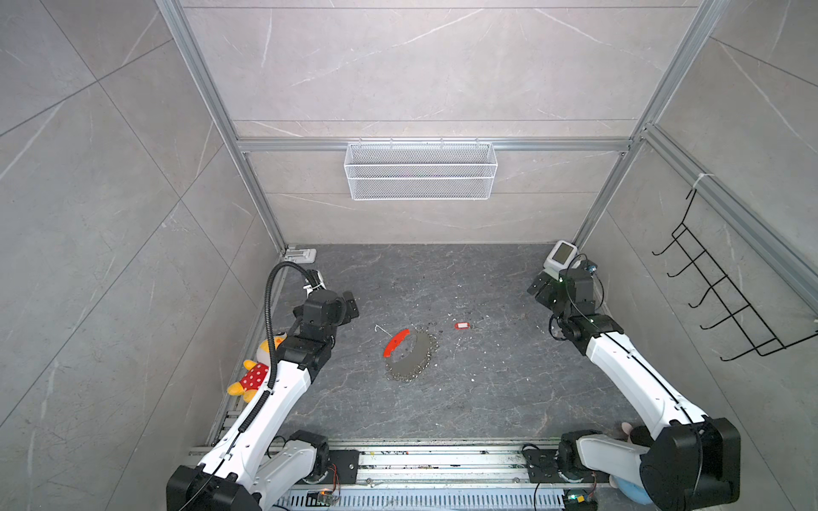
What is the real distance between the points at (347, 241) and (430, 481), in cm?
87.8
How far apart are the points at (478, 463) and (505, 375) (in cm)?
24.4
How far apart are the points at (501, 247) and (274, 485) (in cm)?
102.8
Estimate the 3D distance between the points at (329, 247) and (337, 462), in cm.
75.3
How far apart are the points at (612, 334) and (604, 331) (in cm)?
1.4
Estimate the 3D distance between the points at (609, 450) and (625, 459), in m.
0.042
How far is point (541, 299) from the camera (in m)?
0.765
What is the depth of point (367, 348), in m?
0.954
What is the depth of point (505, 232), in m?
1.242
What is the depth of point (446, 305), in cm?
105.7
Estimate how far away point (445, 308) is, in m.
1.051
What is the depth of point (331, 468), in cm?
74.0
